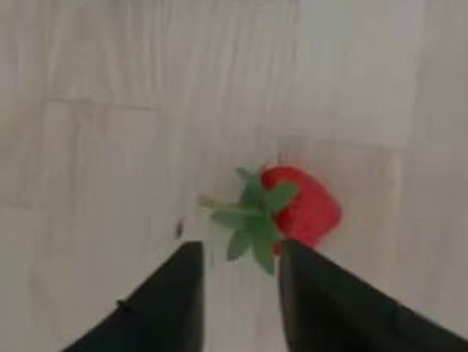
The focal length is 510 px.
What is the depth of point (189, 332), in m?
0.071
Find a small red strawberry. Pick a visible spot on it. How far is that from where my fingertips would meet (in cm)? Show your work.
Where the fingertips would meet: pixel (239, 260), depth: about 10.9 cm
Small red strawberry: pixel (285, 209), depth: about 17.4 cm
Ahead = object depth - fingertip depth = 17.4 - 10.9 = 6.5 cm
Right of the fingertips: about 2.2 cm
Down from the fingertips: about -0.6 cm
Distance = sqrt(ahead^2 + right^2 + down^2) = sqrt(6.5^2 + 2.2^2 + (-0.6)^2) = 6.9 cm
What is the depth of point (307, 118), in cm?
19.4
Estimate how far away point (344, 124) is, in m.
0.192
